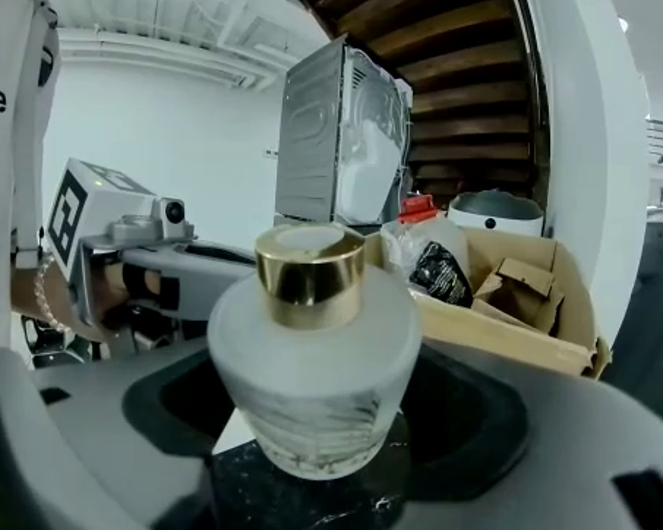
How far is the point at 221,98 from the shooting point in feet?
6.098

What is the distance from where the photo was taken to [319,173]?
88.3cm

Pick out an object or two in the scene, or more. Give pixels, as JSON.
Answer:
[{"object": "frosted glass bottle", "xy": [313, 366]}]

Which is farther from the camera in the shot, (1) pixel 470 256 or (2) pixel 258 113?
(2) pixel 258 113

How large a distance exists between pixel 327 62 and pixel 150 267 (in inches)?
42.89

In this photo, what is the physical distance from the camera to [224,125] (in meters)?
1.985

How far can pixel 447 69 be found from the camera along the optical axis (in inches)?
41.40

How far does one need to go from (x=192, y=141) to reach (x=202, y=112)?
1.141 ft

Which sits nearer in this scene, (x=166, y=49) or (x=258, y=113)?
(x=166, y=49)

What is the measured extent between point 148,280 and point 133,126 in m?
2.596

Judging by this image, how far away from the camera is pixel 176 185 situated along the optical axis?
6.176 ft

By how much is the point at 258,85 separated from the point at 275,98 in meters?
0.354

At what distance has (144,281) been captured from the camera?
110 mm

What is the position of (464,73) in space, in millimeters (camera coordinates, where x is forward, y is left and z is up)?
(1034, -922, 1236)

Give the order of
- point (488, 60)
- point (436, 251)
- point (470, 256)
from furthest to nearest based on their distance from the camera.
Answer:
point (488, 60) → point (470, 256) → point (436, 251)

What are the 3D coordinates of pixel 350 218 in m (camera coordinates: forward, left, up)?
(0.910, -0.081, 0.191)

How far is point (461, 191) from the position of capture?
1.871 m

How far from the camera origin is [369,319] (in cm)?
6.5
